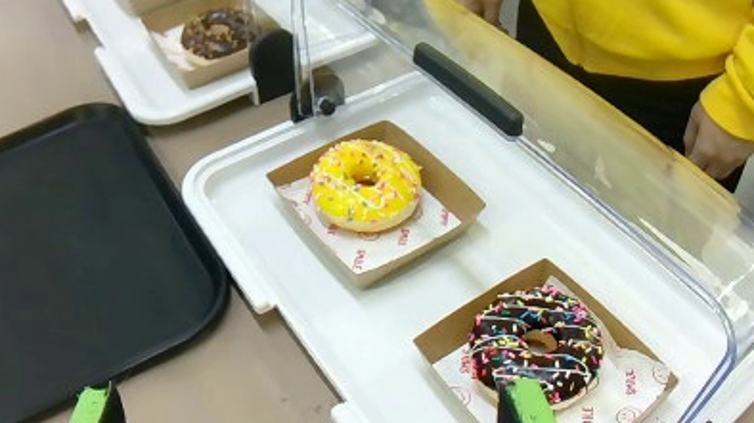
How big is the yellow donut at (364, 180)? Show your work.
Real size ≈ 8.8 cm
Edges: (312, 185), (420, 185)
Apparent size = 420 − 312 = 108 px
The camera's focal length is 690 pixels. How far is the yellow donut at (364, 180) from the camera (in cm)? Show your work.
Depth = focal length × real size / apparent size = 690 × 8.8 / 108 = 56.2 cm
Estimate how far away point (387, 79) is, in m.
0.719
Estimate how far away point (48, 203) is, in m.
0.622
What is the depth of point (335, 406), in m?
0.439
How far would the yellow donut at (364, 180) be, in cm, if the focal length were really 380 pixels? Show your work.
Depth = focal length × real size / apparent size = 380 × 8.8 / 108 = 31.0 cm
